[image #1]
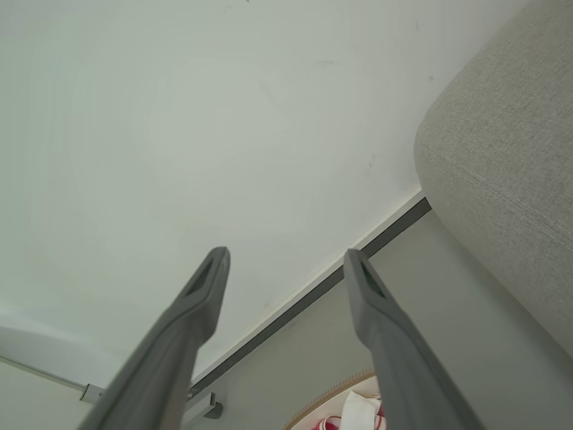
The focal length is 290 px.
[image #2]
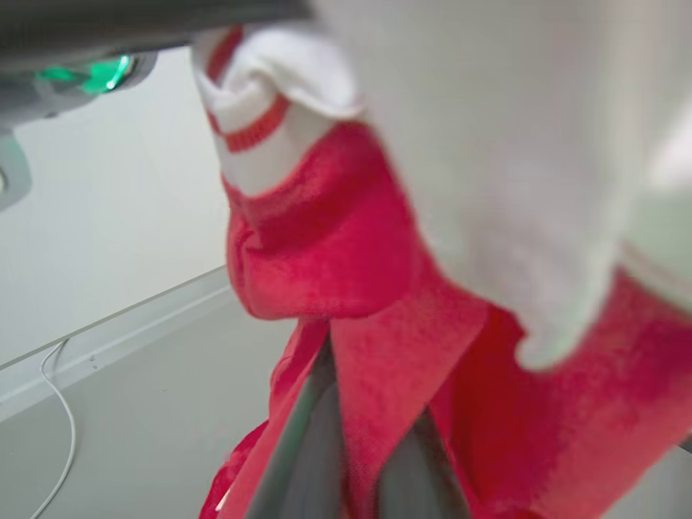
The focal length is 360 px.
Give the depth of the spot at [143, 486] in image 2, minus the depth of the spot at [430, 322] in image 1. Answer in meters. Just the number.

-0.144

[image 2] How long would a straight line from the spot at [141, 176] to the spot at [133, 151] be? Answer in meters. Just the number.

0.040

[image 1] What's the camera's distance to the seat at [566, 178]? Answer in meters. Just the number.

0.191

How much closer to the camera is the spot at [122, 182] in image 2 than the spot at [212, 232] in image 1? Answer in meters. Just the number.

0.129

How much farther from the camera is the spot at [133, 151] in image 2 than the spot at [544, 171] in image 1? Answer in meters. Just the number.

0.383

